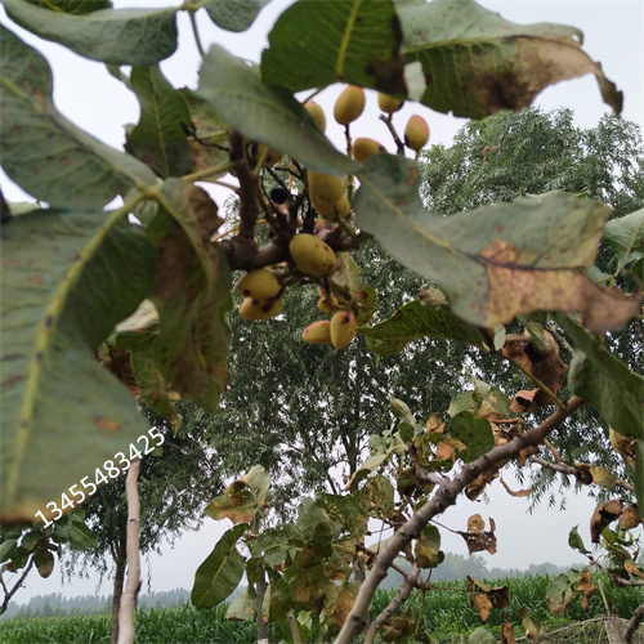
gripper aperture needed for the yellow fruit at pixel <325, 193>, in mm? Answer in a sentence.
A gripper closing on the yellow fruit at pixel <325, 193> needs an opening of about 13 mm.
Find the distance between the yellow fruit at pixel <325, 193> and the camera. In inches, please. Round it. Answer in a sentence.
The distance from the camera to the yellow fruit at pixel <325, 193> is 15 in.
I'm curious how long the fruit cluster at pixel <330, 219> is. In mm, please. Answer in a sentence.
In the real world, the longest dimension of the fruit cluster at pixel <330, 219> is about 104 mm.
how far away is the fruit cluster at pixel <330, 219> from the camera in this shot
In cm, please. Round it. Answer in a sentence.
The depth of the fruit cluster at pixel <330, 219> is 39 cm.
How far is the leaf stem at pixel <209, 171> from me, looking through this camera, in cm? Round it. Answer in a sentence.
Along the camera's viewing axis, the leaf stem at pixel <209, 171> is 35 cm out.
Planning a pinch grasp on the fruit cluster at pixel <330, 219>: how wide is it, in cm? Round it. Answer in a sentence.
To fit around the fruit cluster at pixel <330, 219>, the fingers should spread 5 cm.
